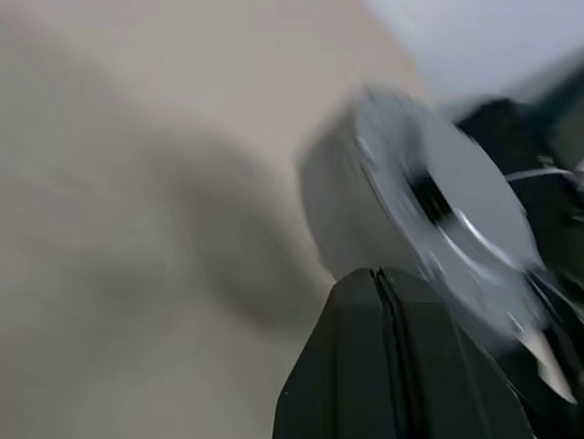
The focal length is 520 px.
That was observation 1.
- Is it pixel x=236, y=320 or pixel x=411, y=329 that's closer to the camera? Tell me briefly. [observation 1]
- Pixel x=411, y=329 is in front.
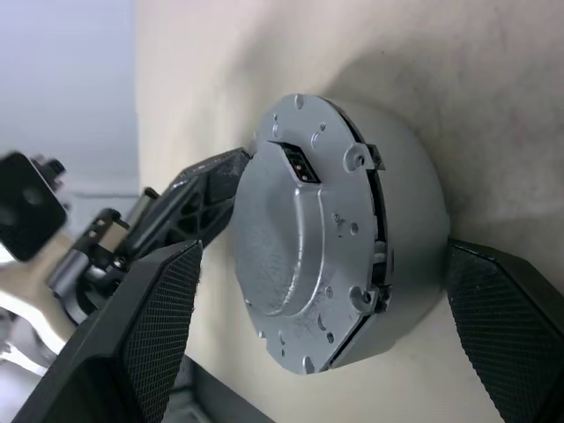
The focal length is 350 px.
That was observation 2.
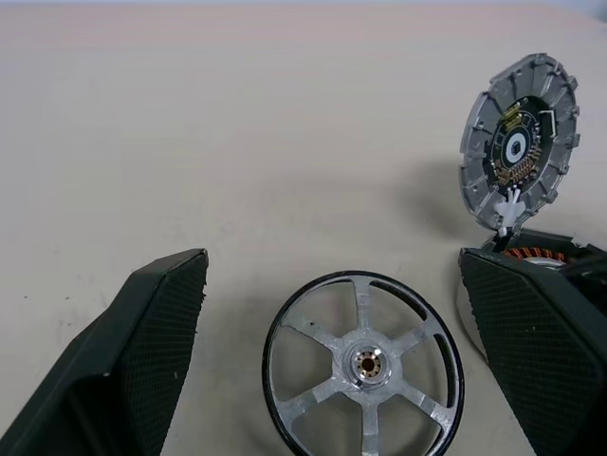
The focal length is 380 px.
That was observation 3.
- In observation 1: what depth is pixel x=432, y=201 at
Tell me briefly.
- That's 11.8 centimetres.
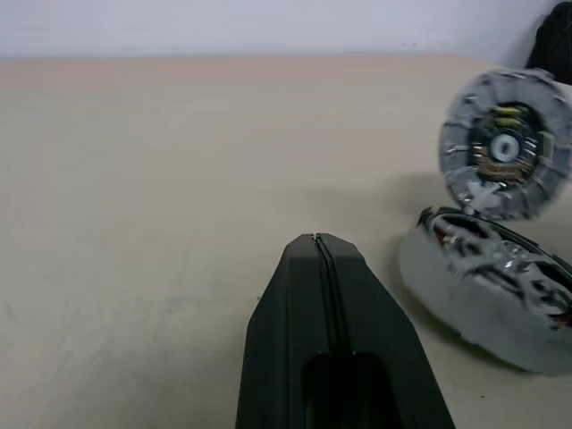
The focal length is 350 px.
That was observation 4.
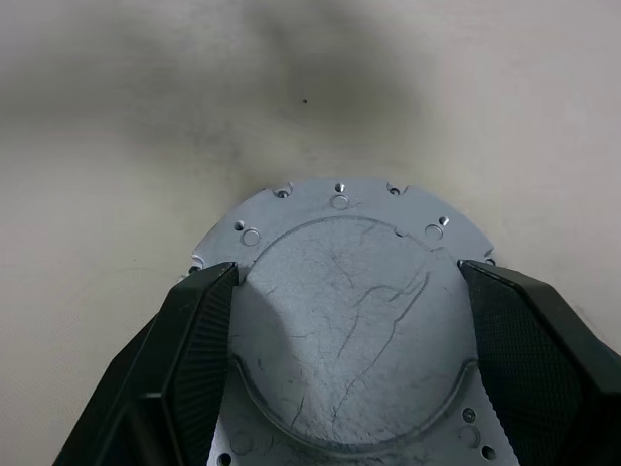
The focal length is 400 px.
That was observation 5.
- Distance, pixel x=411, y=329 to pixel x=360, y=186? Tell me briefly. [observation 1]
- About 4.8 centimetres apart.
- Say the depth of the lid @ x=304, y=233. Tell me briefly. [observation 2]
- The depth is 9.3 centimetres.
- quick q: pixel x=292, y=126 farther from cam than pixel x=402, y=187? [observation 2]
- Yes
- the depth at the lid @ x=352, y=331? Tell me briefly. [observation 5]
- That's 9.1 centimetres.
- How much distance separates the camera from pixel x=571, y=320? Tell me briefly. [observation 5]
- Its depth is about 6.8 centimetres.
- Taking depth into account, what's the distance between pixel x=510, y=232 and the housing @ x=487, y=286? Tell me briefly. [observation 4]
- Straight line: 4.6 centimetres.
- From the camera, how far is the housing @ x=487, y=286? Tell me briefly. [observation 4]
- It's 12.8 centimetres away.
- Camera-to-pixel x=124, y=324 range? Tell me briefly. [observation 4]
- About 15.5 centimetres from the camera.
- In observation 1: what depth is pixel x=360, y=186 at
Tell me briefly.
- It's roughly 11.1 centimetres from the lens.
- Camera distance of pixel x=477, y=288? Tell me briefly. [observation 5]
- The camera is 9.0 centimetres from pixel x=477, y=288.
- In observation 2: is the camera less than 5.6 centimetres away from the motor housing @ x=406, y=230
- No
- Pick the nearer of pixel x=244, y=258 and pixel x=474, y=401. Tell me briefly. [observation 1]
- Pixel x=474, y=401 is in front.
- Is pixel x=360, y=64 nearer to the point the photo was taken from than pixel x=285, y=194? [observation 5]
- No
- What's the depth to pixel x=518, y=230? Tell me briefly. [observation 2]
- Pixel x=518, y=230 sits about 8.6 centimetres away.
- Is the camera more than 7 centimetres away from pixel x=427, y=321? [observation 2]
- Yes
